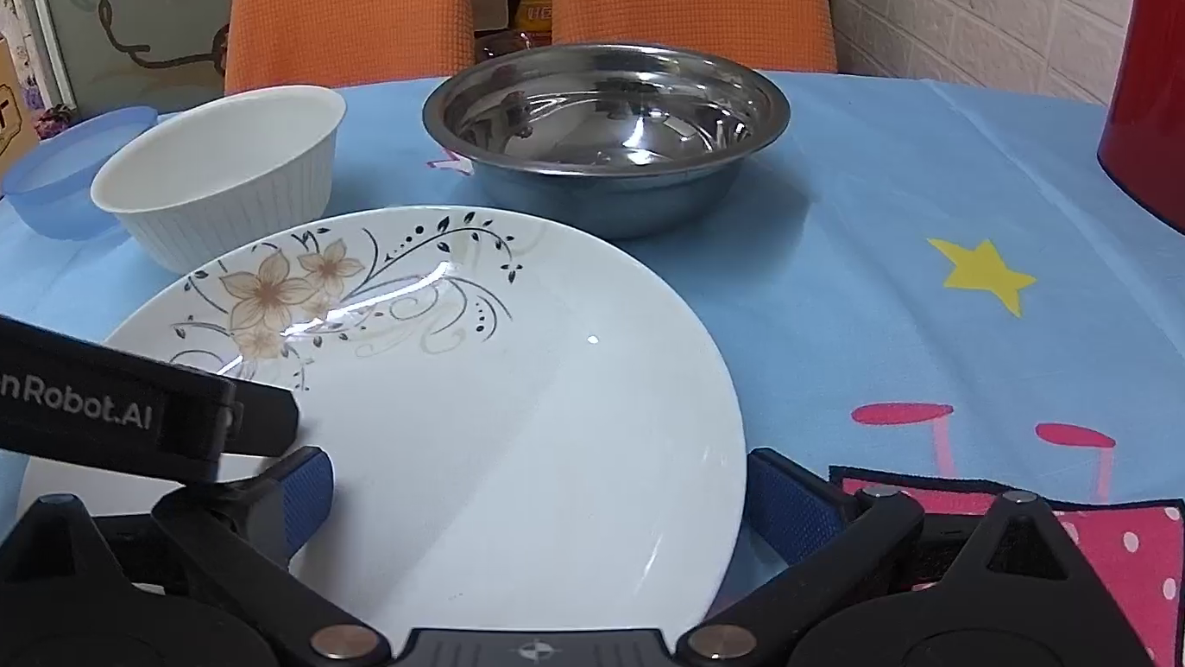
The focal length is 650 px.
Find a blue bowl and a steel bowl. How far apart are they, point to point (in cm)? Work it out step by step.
Blue bowl: at (50, 168), depth ≈ 28.9 cm
Steel bowl: at (611, 141), depth ≈ 27.4 cm
Difference across the image ≈ 31.5 cm
Depth difference = 28.9 − 27.4 = 1.5 cm
Straight-line distance = √(difference across the image² + depth difference²) = √(31.5² + 1.5²) = 31.5 cm
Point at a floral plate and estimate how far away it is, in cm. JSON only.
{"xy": [525, 418], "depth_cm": 16.9}
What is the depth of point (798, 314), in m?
0.199
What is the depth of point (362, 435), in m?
0.170
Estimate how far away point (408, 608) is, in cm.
12.8
